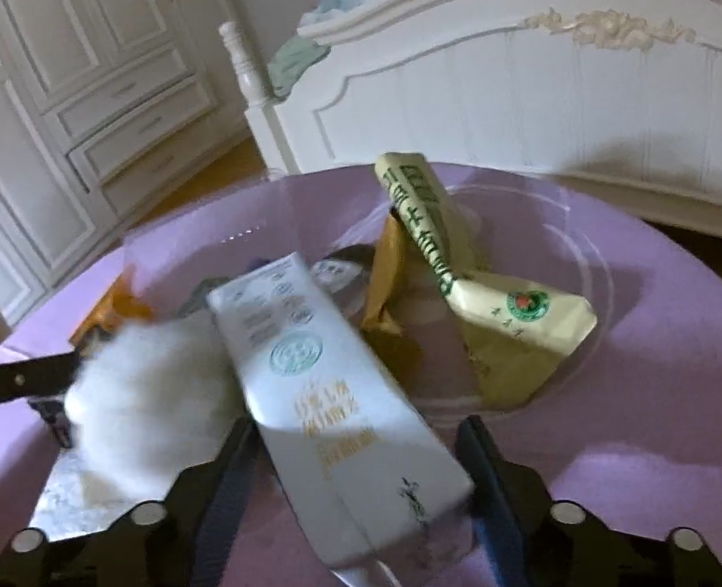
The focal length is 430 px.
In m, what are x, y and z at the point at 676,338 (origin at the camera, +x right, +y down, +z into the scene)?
(0.125, 0.015, 0.138)

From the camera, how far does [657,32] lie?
532mm

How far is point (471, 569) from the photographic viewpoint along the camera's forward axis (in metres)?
0.110

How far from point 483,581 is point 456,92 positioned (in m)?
0.950

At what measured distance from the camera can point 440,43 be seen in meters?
0.798

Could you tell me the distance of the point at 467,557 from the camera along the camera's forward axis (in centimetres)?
11.2

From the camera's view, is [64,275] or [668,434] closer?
[668,434]

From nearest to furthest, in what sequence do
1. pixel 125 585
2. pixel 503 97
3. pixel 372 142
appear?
pixel 125 585 < pixel 503 97 < pixel 372 142

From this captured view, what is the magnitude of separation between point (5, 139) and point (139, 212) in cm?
85.2

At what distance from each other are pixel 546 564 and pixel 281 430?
0.074 m

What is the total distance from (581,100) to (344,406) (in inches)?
34.09

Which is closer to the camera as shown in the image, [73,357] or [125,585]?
[125,585]

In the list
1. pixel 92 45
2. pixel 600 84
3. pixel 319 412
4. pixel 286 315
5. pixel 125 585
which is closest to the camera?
pixel 125 585

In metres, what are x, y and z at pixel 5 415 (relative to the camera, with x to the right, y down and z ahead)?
(-0.260, 0.083, 0.230)

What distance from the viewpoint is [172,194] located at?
2179mm

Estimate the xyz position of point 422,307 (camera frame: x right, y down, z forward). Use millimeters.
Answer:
(27, 6, 189)

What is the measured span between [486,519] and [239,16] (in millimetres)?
2884

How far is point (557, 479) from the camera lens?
12.1cm

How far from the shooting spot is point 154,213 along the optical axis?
204.4 centimetres

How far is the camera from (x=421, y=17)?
772 millimetres

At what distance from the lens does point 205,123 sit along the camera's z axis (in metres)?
2.253

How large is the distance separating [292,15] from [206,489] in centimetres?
295.9
